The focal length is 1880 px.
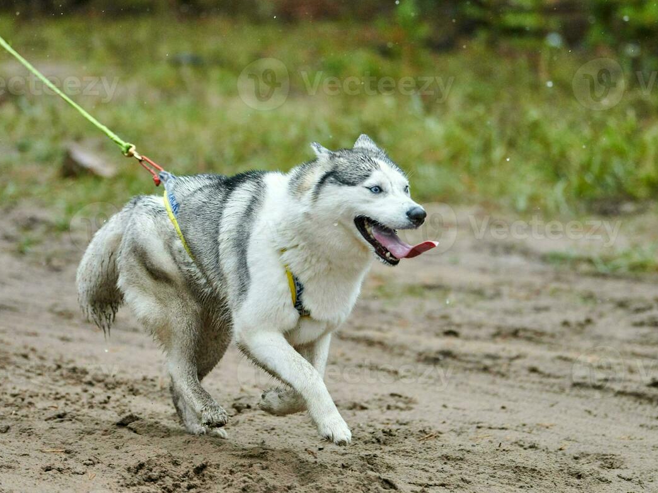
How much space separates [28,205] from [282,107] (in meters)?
7.60

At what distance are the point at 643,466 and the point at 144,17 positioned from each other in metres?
35.1

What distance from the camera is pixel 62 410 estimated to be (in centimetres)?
961

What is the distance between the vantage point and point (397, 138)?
2198cm

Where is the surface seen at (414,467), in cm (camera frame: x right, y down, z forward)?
(38, 99, 842)

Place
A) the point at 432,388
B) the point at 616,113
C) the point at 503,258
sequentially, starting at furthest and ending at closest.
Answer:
the point at 616,113 > the point at 503,258 > the point at 432,388

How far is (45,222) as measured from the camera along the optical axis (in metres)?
17.4

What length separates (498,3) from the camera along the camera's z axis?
115ft

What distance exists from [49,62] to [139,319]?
23410 mm

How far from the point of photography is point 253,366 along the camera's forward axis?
38.2 feet

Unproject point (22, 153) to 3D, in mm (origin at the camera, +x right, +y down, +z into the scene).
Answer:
(-3493, -1063, 21368)

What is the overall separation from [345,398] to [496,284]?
4.93 m

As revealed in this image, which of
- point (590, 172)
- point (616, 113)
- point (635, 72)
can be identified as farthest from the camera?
point (635, 72)

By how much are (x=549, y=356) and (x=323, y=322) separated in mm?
4023

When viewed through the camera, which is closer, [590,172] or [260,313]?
[260,313]

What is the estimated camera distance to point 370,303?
14.5 m

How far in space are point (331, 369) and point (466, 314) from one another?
2476 mm

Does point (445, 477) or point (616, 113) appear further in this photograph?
point (616, 113)

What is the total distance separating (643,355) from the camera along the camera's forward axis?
40.4 feet

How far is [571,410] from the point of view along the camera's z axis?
10.5 meters

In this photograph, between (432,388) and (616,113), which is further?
(616,113)

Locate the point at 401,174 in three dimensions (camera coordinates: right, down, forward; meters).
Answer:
(0.33, -0.33, 8.64)

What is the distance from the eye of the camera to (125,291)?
364 inches
